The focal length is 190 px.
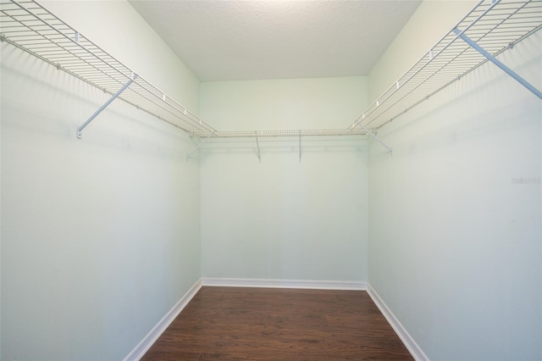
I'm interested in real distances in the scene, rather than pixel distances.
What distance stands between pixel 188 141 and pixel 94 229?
1313mm

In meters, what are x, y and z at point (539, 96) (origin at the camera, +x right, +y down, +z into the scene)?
(0.93, -0.29, 0.67)

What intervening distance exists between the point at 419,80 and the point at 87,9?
2021 millimetres

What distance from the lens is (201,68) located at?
2.19 meters

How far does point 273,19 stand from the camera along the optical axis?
1517 millimetres

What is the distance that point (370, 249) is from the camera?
2.29 metres

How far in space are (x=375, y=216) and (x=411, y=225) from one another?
64 cm

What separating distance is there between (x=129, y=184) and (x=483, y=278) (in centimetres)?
217

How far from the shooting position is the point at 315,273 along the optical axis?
2.42m

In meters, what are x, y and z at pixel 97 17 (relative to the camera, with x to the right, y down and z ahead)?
(-1.03, -0.97, 1.14)

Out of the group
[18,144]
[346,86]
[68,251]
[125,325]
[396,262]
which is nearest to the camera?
[18,144]

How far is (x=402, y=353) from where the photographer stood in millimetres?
1515

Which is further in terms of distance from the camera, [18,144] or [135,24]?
[135,24]

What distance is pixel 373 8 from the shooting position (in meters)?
1.42

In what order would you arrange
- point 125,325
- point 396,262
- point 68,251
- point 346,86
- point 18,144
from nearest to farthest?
point 18,144
point 68,251
point 125,325
point 396,262
point 346,86

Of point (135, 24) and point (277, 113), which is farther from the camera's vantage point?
point (277, 113)

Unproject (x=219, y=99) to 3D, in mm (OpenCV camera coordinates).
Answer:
(-662, -1045, 2484)

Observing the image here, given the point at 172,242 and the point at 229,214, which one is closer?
the point at 172,242

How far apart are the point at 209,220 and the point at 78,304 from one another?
1493 millimetres

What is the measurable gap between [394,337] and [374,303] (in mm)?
460

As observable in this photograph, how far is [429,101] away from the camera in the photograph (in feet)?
4.33

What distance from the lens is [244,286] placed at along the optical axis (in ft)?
8.07

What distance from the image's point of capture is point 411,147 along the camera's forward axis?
4.99 feet
